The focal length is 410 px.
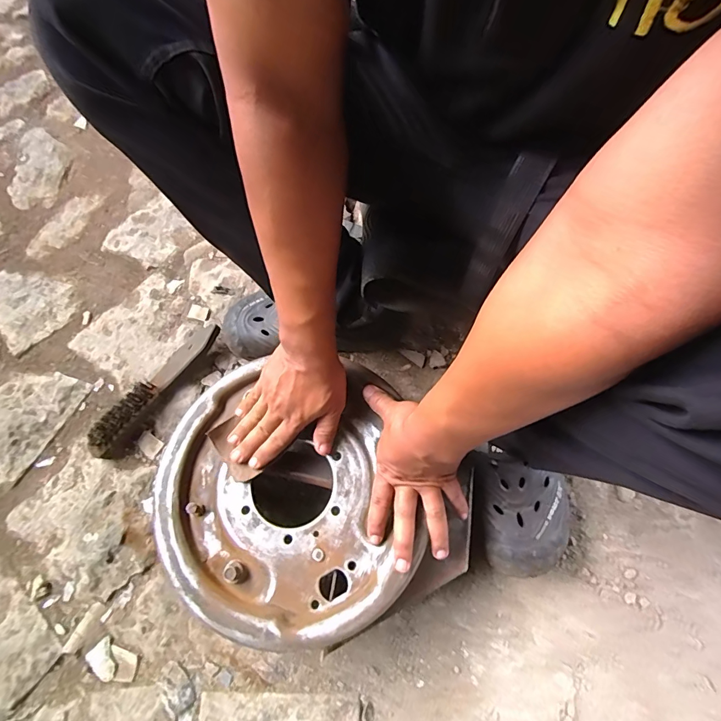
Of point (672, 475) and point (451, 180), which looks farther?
point (451, 180)

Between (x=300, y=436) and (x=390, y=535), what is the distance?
0.141 meters

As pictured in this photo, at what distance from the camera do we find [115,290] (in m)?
0.665

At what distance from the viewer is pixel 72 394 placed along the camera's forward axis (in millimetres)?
590

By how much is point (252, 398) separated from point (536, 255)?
1.139ft

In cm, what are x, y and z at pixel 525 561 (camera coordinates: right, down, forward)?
(17.5, 21.3, 42.9)

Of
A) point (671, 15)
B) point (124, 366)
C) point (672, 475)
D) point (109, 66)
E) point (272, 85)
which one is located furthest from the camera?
point (124, 366)

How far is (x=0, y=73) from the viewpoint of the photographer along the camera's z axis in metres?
0.863

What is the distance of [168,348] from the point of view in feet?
1.989

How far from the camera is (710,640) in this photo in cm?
44.1

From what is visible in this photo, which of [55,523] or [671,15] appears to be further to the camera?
[55,523]

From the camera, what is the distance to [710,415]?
0.160 meters

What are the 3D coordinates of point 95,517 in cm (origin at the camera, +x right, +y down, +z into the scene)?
(-33.8, 20.0, 51.7)

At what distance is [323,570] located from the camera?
41.0cm

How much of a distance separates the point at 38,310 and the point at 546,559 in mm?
802

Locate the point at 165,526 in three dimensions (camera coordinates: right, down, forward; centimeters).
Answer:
(-20.6, 17.6, 42.8)

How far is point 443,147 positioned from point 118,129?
0.266 meters

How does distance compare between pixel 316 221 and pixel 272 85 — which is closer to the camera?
pixel 272 85

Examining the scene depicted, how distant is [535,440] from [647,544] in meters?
0.316

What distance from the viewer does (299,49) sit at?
9.28 inches

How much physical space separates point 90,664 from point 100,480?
20.7 cm

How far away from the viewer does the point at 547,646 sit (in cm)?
45.9

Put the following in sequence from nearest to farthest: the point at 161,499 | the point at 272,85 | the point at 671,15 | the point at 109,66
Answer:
1. the point at 671,15
2. the point at 272,85
3. the point at 109,66
4. the point at 161,499
